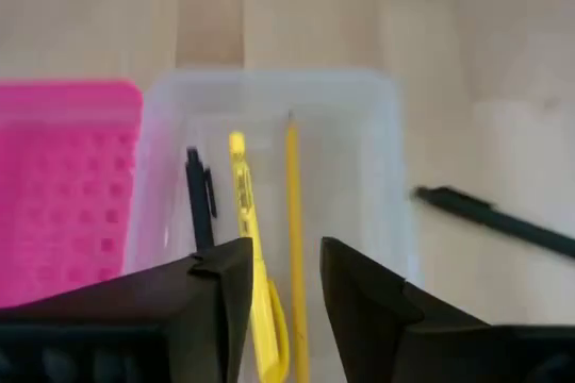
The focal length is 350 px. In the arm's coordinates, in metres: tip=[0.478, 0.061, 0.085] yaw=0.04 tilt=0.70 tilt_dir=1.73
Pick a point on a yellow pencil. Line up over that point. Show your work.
Yellow pencil: at (291, 136)
Going straight down, the gripper lands at: (292, 280)
Gap right in the picture ≈ 0.002 m
Gap up in the picture ≈ 0.082 m
Picture right, in the arm's axes = (cos(yaw), sin(yaw)) = (cos(0.04), sin(0.04)) = (0.999, 0.040)
Picture up, in the arm's axes = (-sin(yaw), cos(yaw)) = (-0.040, 0.999)
Move = gap right × picture right + gap up × picture up = 0.002 × (0.999, 0.040) + 0.082 × (-0.040, 0.999) = (-0.001, 0.082) m
New position = tip + move = (0.478, 0.061) + (-0.001, 0.082) = (0.477, 0.143) m
Length of the move = √((-0.001)² + 0.082²) = 0.082 m
Lined up before the move (within 0.02 m)? 0.082 ≥ 0.02, so no
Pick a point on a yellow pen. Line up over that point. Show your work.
Yellow pen: at (267, 318)
Going straight down, the gripper lands at: (292, 280)
Gap right in the picture ≈ -0.013 m
Gap up in the picture ≈ -0.020 m
Picture right, in the arm's axes = (cos(yaw), sin(yaw)) = (cos(0.04), sin(0.04)) = (0.999, 0.040)
Picture up, in the arm's axes = (-sin(yaw), cos(yaw)) = (-0.040, 0.999)
Move = gap right × picture right + gap up × picture up = -0.013 × (0.999, 0.040) + (-0.020) × (-0.040, 0.999) = (-0.012, -0.021) m
New position = tip + move = (0.478, 0.061) + (-0.012, -0.021) = (0.466, 0.040) m
Length of the move = √((-0.012)² + (-0.021)²) = 0.024 m
Lined up before the move (within 0.02 m)? 0.024 ≥ 0.02, so no
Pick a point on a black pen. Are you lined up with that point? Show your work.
Black pen: at (457, 202)
Going straight down, the gripper lands at: (292, 280)
Gap right in the picture ≈ 0.091 m
Gap up in the picture ≈ 0.039 m
Picture right, in the arm's axes = (cos(yaw), sin(yaw)) = (cos(0.04), sin(0.04)) = (0.999, 0.040)
Picture up, in the arm's axes = (-sin(yaw), cos(yaw)) = (-0.040, 0.999)
Move = gap right × picture right + gap up × picture up = 0.091 × (0.999, 0.040) + 0.039 × (-0.040, 0.999) = (0.089, 0.043) m
New position = tip + move = (0.478, 0.061) + (0.089, 0.043) = (0.567, 0.104) m
Length of the move = √(0.089² + 0.043²) = 0.099 m
Lined up (within 0.02 m)? 0.099 ≥ 0.02, so no
